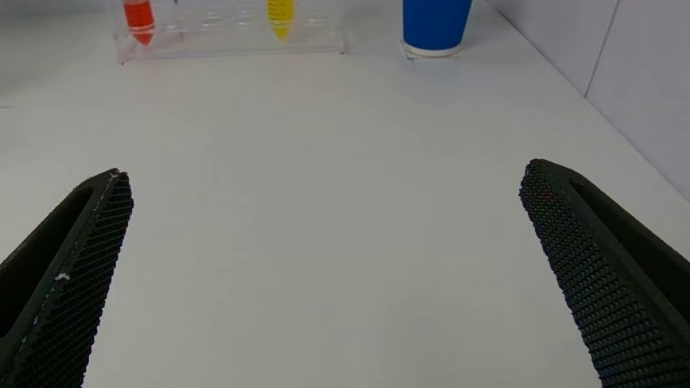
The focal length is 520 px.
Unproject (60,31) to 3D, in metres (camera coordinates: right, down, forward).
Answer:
(-0.346, -0.198, 0.595)

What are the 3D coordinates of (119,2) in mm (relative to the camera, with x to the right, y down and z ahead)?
(-229, -194, 505)

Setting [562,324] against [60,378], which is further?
[562,324]

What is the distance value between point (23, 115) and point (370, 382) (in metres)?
0.385

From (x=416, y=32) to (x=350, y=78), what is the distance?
3.37 inches

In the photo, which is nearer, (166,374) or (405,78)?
(166,374)

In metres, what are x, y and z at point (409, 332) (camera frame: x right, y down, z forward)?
(0.032, 0.069, 0.262)

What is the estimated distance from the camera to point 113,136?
403mm

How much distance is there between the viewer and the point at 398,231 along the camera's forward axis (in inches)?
12.73

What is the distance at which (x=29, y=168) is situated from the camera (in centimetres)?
36.5

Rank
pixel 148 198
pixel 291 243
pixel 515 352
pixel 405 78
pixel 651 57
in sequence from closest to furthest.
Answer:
pixel 515 352
pixel 291 243
pixel 148 198
pixel 651 57
pixel 405 78

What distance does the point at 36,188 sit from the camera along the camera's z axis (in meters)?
0.346

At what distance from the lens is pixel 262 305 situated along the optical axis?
272 mm

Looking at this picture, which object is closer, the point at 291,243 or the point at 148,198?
the point at 291,243

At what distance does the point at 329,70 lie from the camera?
50.7 centimetres

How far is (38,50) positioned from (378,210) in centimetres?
45.2

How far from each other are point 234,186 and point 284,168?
40 mm

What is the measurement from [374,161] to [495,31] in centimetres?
30.0

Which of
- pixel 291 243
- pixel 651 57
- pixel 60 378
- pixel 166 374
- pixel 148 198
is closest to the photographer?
pixel 60 378

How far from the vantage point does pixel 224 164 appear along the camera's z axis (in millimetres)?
375

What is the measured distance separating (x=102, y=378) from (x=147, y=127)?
0.238 m

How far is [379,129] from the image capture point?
42.0 cm

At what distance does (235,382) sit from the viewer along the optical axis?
0.234m
